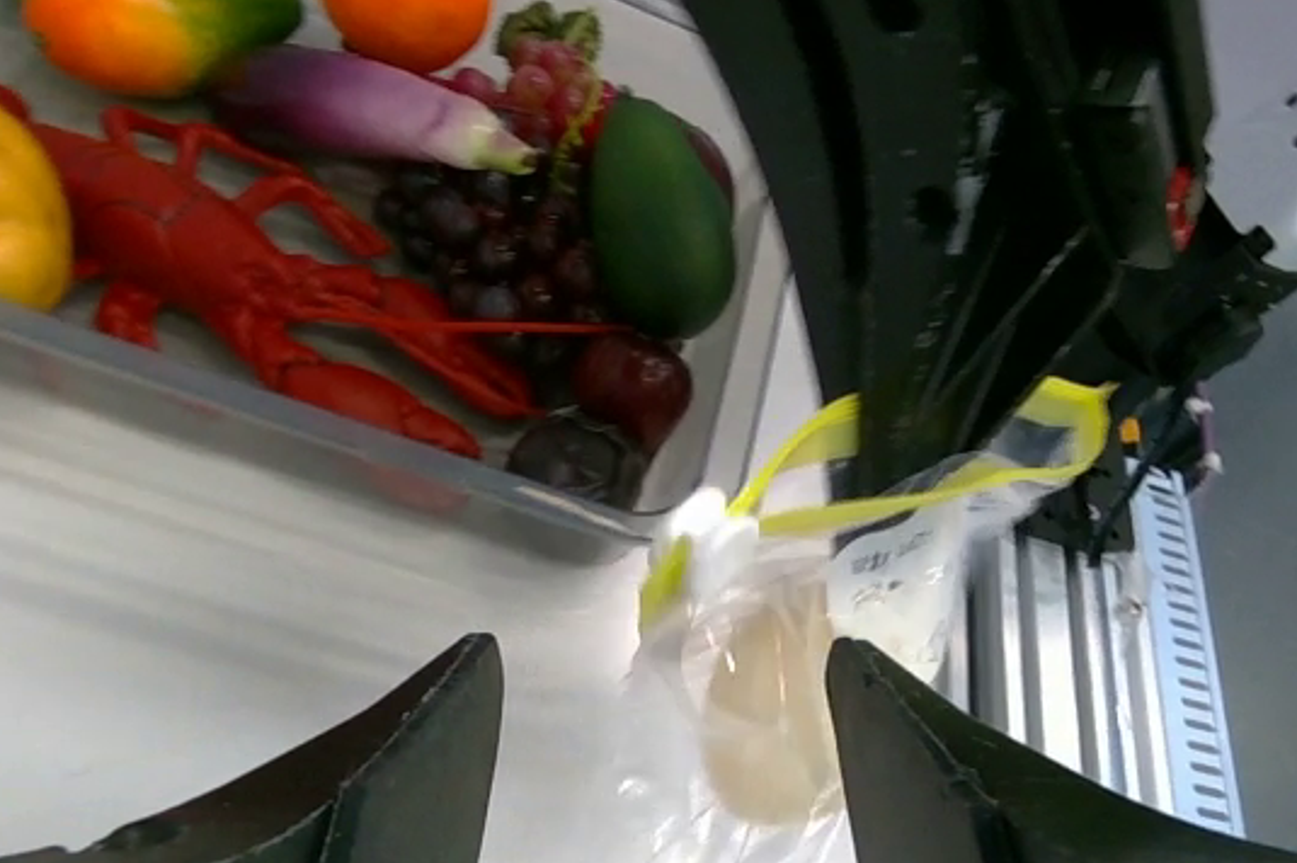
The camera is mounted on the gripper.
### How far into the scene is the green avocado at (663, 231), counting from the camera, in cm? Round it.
about 38 centimeters

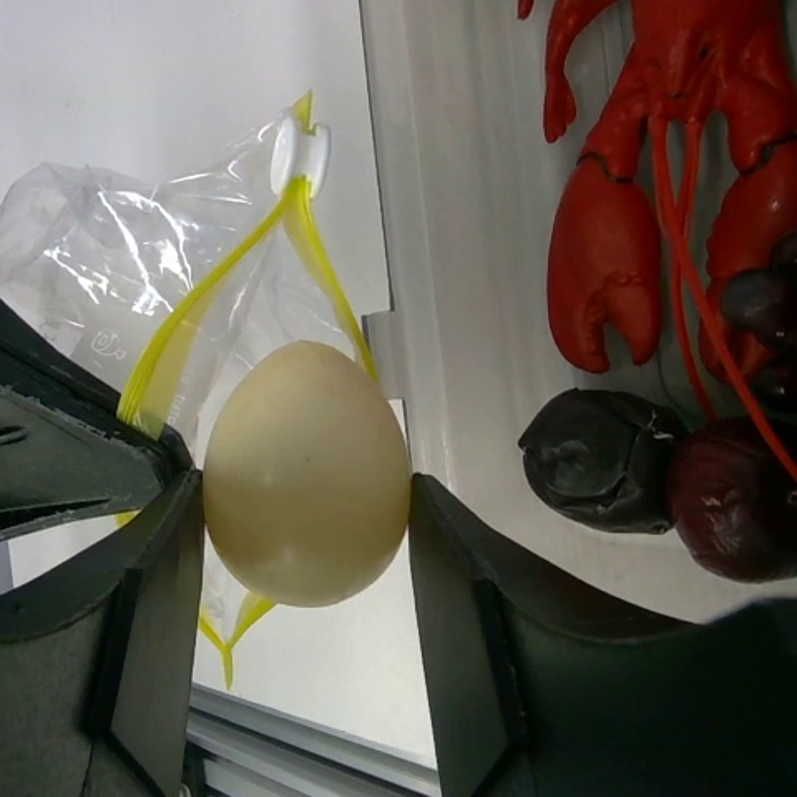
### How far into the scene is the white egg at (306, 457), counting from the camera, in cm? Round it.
about 13 centimeters

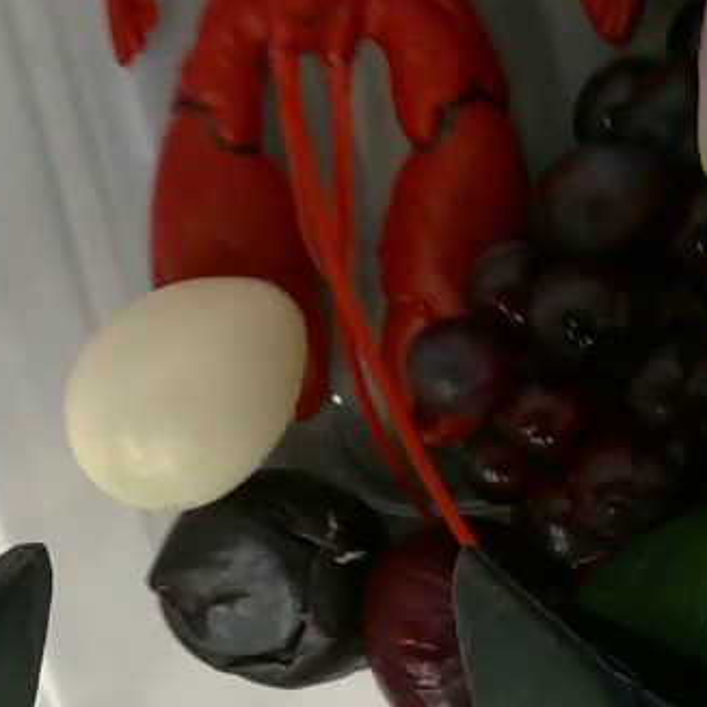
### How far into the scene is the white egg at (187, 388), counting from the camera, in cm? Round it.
about 18 centimeters

